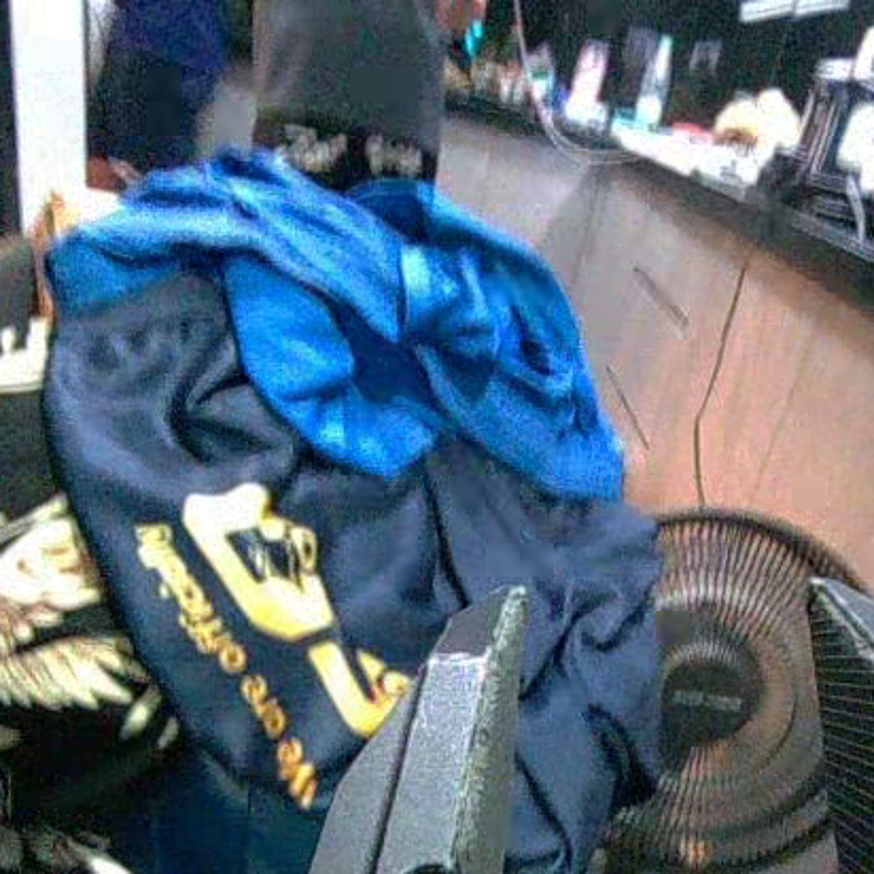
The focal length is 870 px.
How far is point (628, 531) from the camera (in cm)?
46.0
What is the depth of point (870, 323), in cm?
89.1
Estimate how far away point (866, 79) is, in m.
1.45
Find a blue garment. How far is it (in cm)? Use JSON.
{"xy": [399, 327], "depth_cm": 41.6}
